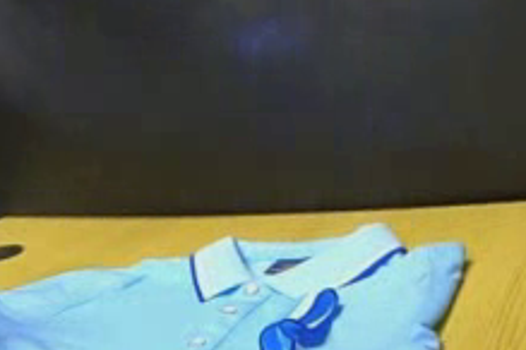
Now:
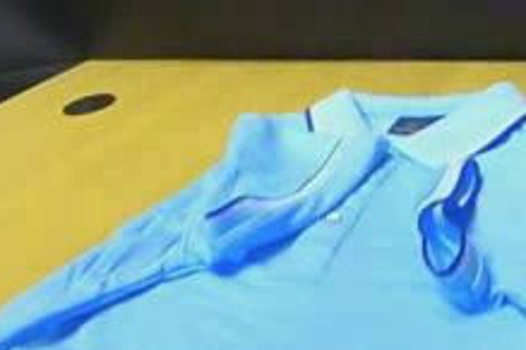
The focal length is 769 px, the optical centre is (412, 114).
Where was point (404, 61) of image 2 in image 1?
[293, 213]
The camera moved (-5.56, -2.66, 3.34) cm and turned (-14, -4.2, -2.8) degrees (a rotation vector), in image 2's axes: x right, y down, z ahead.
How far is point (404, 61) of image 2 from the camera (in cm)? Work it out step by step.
Same point in image 1: (293, 213)
Lens distortion: too large to triangulate
Estimated depth: about 72.0 cm
